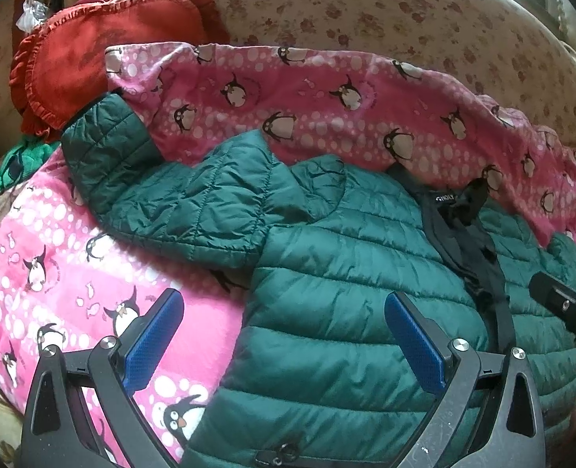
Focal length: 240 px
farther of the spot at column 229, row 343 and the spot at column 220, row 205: the spot at column 220, row 205
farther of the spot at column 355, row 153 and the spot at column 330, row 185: the spot at column 355, row 153
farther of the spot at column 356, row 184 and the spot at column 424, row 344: the spot at column 356, row 184
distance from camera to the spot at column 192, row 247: 19.0 cm
